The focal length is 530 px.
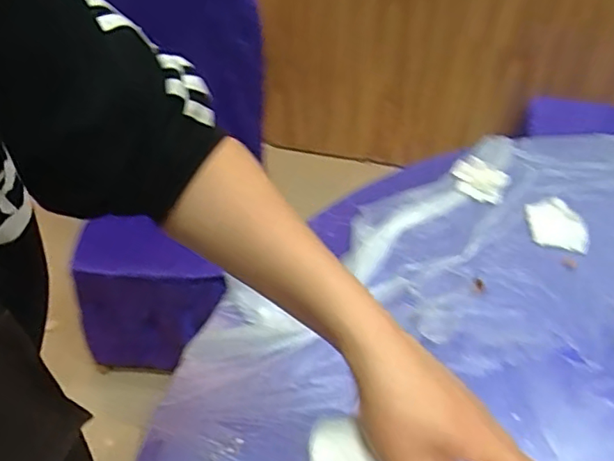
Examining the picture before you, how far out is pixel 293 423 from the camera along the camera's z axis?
57.5 centimetres

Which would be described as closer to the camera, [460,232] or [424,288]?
[424,288]

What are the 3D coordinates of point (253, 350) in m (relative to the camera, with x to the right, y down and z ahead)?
(-0.063, 0.143, 0.636)

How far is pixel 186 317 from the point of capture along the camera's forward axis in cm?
127.2

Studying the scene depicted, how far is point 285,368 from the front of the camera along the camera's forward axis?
2.032 ft

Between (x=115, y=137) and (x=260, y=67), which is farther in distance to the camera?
(x=260, y=67)

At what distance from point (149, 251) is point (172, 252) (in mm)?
55

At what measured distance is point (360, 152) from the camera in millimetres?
2402

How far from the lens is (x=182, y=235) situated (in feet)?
1.253

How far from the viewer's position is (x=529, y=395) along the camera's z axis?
58.7 cm

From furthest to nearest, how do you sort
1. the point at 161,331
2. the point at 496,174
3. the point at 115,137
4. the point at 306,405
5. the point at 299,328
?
the point at 161,331
the point at 496,174
the point at 299,328
the point at 306,405
the point at 115,137

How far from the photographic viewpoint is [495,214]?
2.614 feet

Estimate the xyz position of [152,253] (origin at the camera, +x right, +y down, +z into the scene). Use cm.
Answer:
(-34.0, 5.1, 117.7)

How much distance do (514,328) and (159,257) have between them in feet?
2.576

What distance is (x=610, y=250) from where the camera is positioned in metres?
0.737

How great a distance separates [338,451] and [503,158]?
676mm

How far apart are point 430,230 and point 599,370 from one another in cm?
28.3

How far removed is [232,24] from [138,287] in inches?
26.73

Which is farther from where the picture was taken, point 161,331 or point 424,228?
point 161,331

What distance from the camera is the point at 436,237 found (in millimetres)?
773

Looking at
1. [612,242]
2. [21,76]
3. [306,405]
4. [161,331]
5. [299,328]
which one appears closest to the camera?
[21,76]

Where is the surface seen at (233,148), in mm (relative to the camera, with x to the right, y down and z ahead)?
(-52, -58, 381)

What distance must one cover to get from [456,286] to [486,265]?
6.5cm
